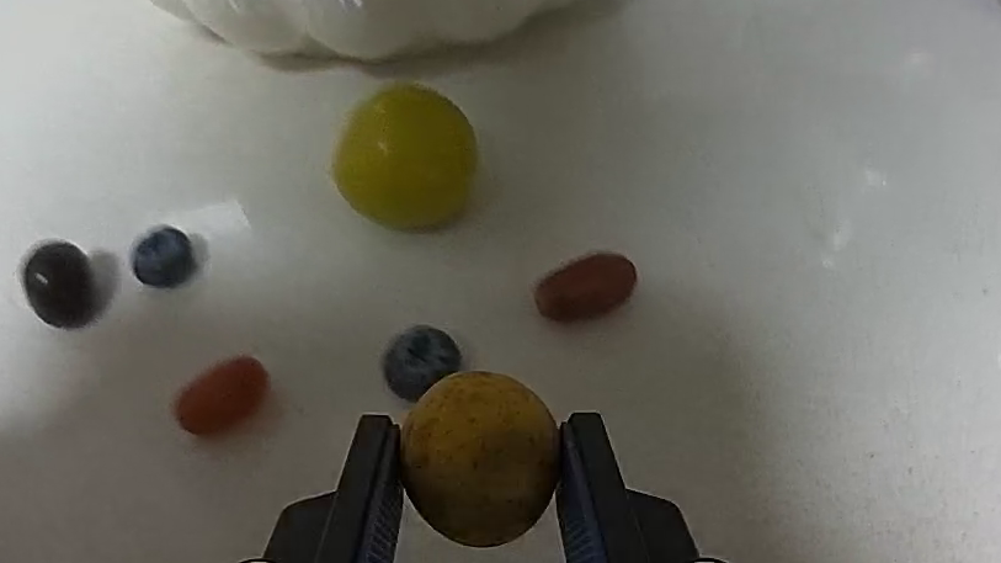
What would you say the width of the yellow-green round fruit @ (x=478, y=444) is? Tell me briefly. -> The yellow-green round fruit @ (x=478, y=444) is approximately 2.3 cm in width.
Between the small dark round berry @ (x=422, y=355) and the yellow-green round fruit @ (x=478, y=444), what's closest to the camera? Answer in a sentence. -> Between the small dark round berry @ (x=422, y=355) and the yellow-green round fruit @ (x=478, y=444), the lens is nearest to the yellow-green round fruit.
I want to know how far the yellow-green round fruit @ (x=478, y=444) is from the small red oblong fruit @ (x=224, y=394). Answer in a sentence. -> Going straight from the yellow-green round fruit @ (x=478, y=444) to the small red oblong fruit @ (x=224, y=394) covers 12.4 cm.
